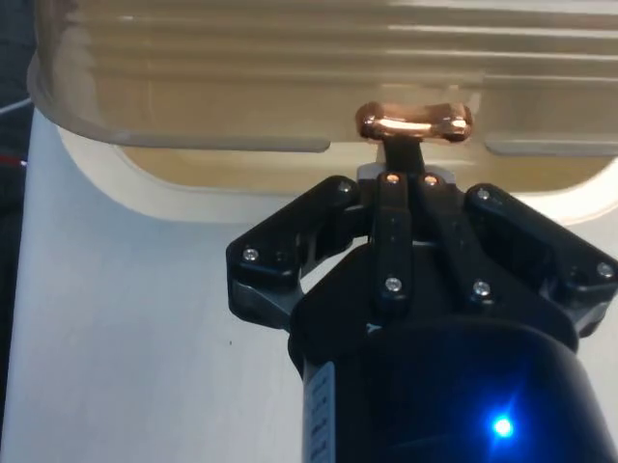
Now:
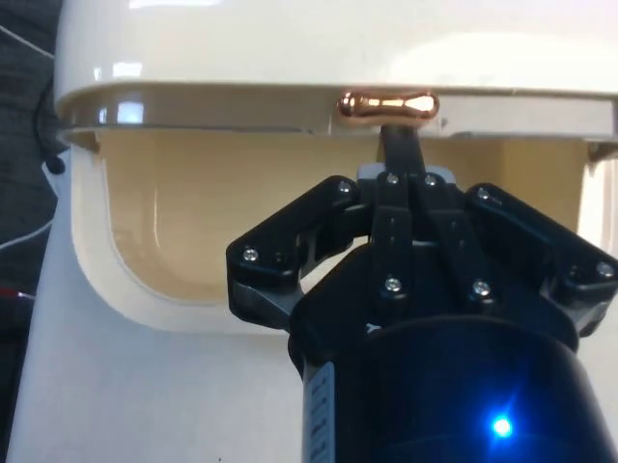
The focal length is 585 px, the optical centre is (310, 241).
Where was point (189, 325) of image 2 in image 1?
[194, 217]
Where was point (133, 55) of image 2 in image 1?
out of view
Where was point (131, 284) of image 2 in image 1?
[128, 169]
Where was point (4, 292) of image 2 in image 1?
[4, 160]
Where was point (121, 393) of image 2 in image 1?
[126, 278]
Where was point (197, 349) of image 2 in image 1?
[204, 236]
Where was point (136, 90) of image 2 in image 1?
out of view
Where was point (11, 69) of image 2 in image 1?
out of view
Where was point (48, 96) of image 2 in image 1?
out of view
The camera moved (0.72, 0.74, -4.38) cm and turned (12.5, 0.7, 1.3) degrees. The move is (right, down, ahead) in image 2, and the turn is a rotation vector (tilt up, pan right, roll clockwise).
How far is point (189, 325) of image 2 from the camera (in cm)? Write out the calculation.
Same point in image 1: (194, 217)
Lens distortion: small
With the camera's turn undone = (194, 217) rotated by (-12.5, -0.7, -1.3) degrees = (186, 349)
Parallax in y = 349 - 325 = 24 px
Pixels from centre = 349 - 241 = 108 px
Depth = (focal length * move down - pixels from centre * move ahead) / parallax = (585 * 0.74 - 108 * (-4.38)) / 24 = (432.9 - (-473.04)) / 24 = 905.94 / 24 = 37.7 cm
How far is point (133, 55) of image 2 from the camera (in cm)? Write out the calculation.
Same point in image 1: out of view, so can't triangulate
Depth: about 25.7 cm
